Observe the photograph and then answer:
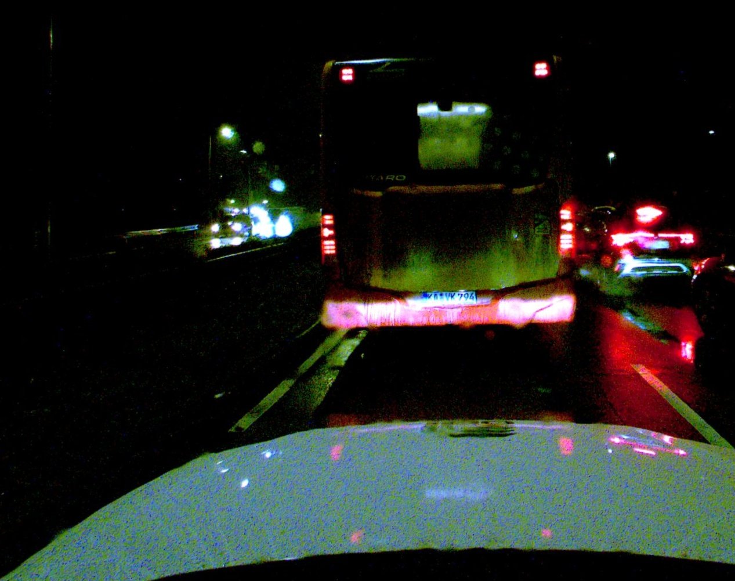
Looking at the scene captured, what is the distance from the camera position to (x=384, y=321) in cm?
563

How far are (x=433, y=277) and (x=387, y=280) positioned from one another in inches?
17.4

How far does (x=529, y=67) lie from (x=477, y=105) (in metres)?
0.62

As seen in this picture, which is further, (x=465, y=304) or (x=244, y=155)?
(x=244, y=155)

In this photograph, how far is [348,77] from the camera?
5.46m

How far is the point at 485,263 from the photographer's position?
5.40 meters

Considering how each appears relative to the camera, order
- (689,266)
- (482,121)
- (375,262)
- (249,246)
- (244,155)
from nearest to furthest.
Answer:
(482,121) → (375,262) → (689,266) → (249,246) → (244,155)

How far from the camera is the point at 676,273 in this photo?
30.7 feet

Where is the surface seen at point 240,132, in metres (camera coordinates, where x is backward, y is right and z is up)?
(-66.91, -14.68, 18.11)

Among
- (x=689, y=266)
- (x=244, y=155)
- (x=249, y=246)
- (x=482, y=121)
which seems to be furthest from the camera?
(x=244, y=155)

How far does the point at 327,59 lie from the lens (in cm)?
532

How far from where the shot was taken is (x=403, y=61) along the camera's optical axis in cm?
524

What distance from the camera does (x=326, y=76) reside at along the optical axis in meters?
5.42

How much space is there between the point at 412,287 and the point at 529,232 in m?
1.26

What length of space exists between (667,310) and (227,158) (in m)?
52.4

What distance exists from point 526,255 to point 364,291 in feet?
5.30

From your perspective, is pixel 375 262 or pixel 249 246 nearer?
pixel 375 262

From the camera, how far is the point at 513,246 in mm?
5339

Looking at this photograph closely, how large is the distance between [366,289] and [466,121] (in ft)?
6.15

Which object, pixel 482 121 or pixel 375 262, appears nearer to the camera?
pixel 482 121

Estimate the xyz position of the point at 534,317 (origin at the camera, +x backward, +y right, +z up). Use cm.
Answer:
(-536, 162, -27)

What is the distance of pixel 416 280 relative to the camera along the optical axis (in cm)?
551

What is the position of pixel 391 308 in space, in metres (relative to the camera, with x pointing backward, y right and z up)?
(-5.60, 0.25, -0.17)
